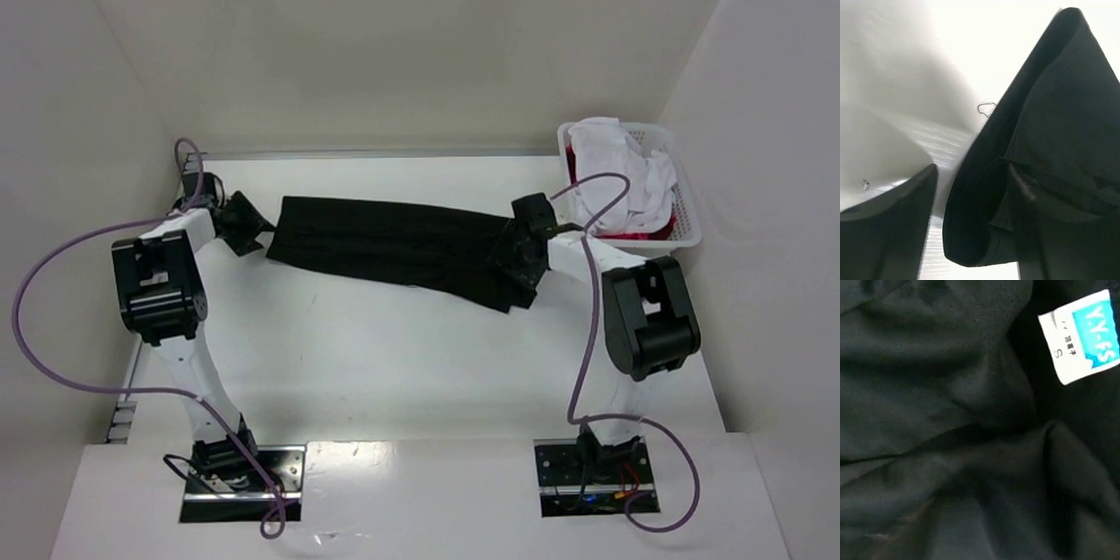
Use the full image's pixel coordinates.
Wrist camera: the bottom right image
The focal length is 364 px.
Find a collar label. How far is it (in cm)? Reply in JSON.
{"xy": [1081, 336], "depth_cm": 12.9}
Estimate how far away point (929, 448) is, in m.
0.159
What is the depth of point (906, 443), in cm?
16.7
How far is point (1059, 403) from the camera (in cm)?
14.5
